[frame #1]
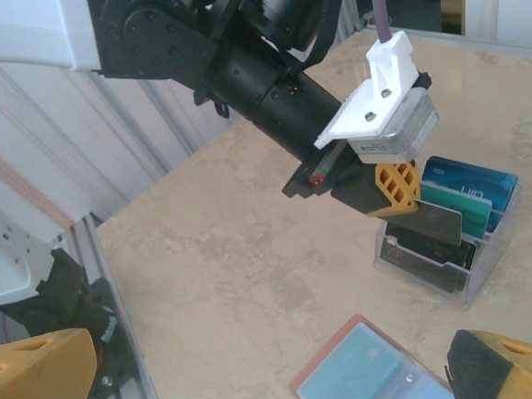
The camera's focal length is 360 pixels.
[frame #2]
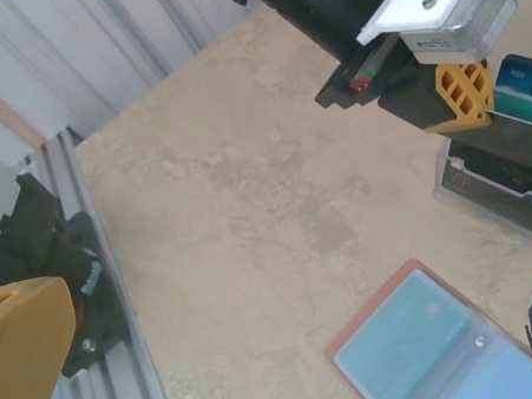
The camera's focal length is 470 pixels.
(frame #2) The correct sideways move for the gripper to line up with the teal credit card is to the right.
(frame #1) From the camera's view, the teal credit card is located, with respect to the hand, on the right.
